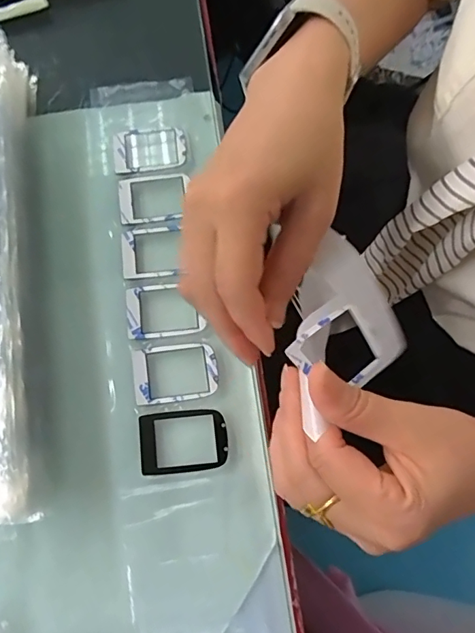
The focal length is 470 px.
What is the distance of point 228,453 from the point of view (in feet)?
0.887

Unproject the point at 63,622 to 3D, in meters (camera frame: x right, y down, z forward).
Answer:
(-0.095, 0.167, 0.235)

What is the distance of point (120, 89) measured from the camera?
0.373 metres

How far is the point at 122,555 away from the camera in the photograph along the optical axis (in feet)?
0.802

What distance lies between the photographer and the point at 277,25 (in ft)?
0.842

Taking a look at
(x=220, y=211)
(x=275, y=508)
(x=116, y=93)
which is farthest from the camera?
(x=116, y=93)

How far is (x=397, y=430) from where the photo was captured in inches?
8.15

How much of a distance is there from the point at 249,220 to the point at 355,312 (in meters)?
0.074

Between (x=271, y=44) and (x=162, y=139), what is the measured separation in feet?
0.372

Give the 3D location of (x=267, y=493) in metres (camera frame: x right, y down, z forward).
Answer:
(0.017, 0.104, 0.268)

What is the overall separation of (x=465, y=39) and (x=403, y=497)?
22.5 cm

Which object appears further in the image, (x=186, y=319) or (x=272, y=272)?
(x=186, y=319)

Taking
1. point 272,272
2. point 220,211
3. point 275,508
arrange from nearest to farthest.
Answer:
point 220,211 → point 272,272 → point 275,508

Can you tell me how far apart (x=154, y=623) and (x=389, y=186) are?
38.8cm

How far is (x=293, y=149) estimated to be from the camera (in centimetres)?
21.9

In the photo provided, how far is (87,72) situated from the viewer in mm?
382

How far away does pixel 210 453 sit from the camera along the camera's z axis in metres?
0.269

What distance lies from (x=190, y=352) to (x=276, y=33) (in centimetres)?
17.4

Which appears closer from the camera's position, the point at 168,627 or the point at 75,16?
the point at 168,627

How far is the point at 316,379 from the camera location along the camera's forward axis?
0.206 m

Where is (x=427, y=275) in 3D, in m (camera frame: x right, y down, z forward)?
(0.117, -0.024, 0.313)

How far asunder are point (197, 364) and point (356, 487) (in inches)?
4.91

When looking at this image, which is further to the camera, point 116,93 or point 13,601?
point 116,93
